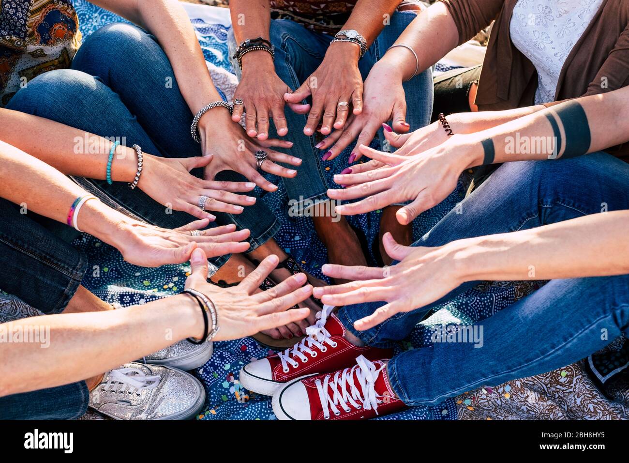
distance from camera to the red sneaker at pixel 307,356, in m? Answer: Roughly 1.142m.
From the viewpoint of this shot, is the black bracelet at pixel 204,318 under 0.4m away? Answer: No.
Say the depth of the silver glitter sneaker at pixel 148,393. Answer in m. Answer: Roughly 1.119m.
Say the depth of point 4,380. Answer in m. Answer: Roughly 0.863m.
